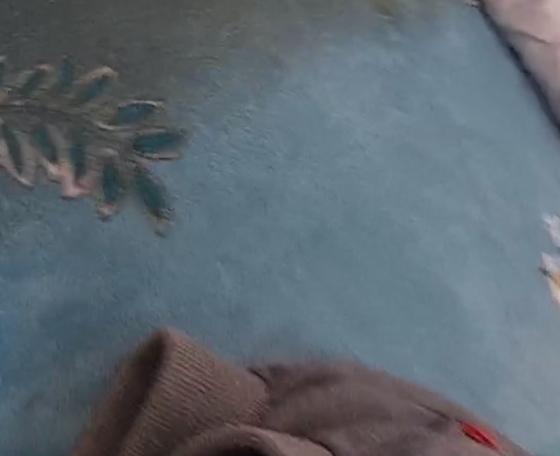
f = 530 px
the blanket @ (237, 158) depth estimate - 22.6 centimeters
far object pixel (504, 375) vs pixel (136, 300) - pixel (504, 375)
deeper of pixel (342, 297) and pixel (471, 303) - pixel (471, 303)
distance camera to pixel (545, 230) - 37.9 centimeters
